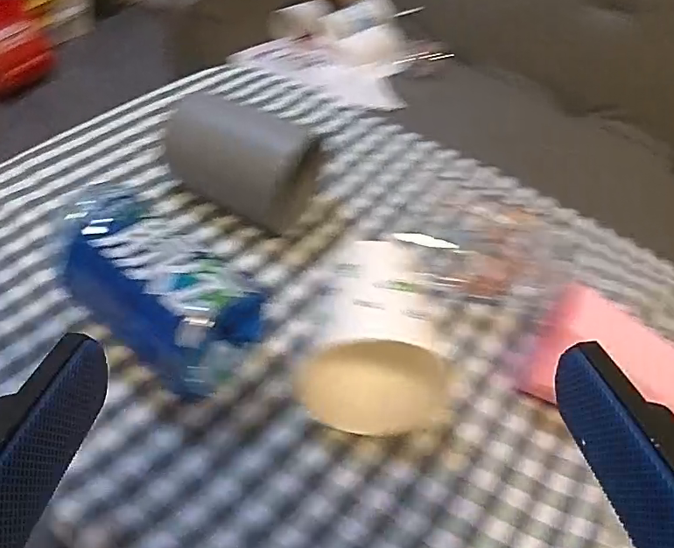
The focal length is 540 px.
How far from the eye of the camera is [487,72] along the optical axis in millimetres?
1071

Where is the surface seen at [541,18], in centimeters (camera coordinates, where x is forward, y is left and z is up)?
(96.7, -42.8, 51.2)

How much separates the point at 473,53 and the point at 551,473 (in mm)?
1026

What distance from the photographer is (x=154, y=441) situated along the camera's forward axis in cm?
24.4

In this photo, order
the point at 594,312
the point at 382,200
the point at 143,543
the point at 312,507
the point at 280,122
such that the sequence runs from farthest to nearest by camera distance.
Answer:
the point at 382,200, the point at 280,122, the point at 594,312, the point at 312,507, the point at 143,543

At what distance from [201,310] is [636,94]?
1025 mm

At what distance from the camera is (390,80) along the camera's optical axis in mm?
978

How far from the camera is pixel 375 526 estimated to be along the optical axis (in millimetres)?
231

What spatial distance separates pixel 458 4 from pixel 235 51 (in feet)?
1.626

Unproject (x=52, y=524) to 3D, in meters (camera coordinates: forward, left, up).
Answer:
(0.203, 0.126, -0.119)

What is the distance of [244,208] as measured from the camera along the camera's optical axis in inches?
13.39

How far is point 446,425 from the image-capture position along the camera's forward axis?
0.273 m

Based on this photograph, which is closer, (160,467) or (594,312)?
(160,467)

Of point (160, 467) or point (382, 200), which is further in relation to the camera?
point (382, 200)

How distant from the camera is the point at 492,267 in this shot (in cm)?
35.7

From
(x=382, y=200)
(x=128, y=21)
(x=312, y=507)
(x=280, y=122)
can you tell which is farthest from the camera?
(x=128, y=21)

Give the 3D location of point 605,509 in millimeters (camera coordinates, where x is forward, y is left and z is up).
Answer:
(239, -137, -128)

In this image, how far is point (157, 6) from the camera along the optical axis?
6.050 feet

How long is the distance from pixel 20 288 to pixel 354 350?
0.669ft

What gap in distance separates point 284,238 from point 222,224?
4.2cm

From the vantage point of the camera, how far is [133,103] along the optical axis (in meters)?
0.442

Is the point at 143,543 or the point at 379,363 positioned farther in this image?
the point at 379,363

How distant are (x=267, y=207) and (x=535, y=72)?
0.915 metres
